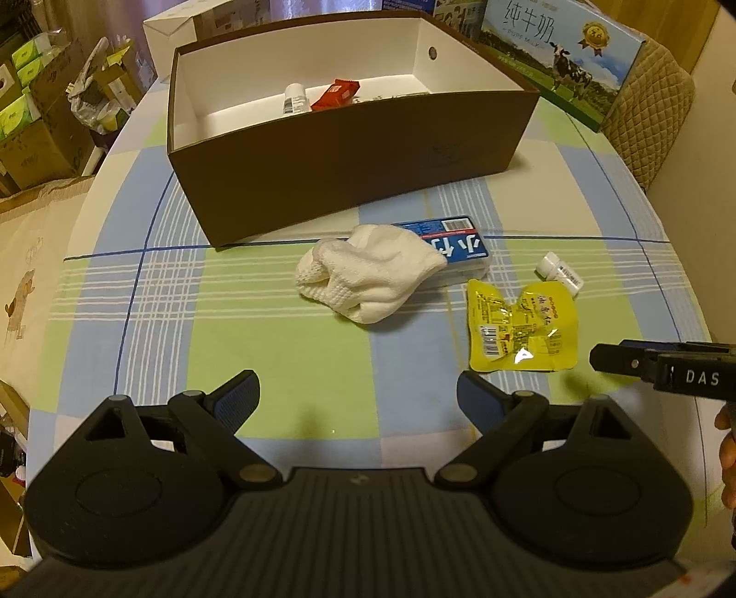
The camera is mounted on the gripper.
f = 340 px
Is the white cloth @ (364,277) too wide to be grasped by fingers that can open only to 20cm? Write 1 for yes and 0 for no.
0
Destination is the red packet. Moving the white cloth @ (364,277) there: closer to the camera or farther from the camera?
farther
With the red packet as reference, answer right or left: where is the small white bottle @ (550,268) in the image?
right
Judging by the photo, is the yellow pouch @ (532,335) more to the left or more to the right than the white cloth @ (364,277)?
right
